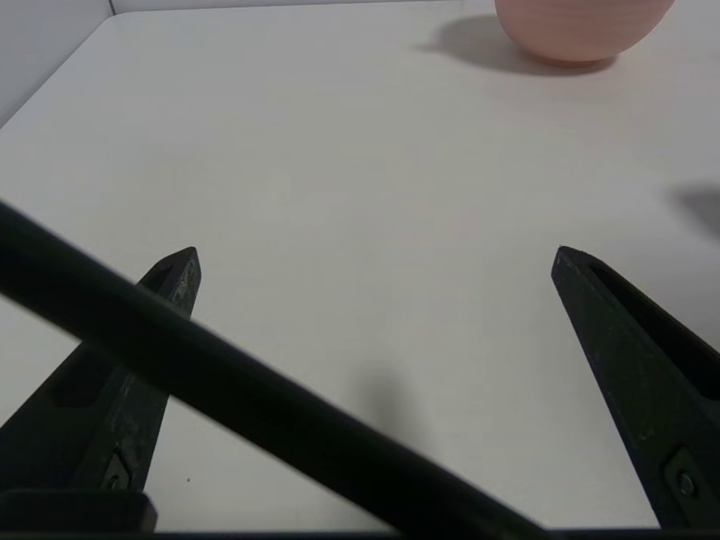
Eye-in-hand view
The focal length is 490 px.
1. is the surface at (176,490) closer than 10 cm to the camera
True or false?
False.
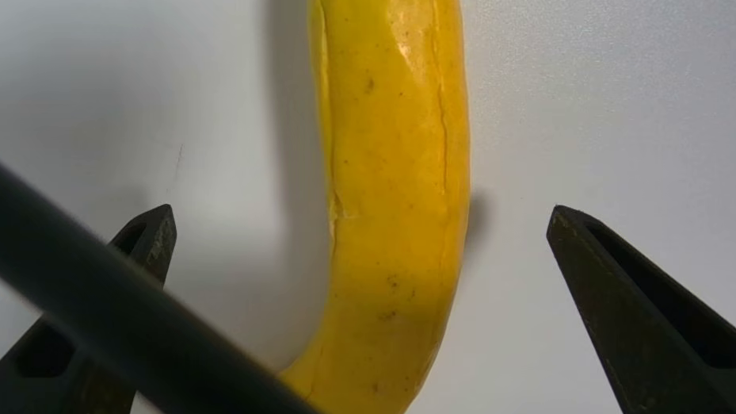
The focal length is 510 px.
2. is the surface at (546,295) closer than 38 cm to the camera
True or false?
True.
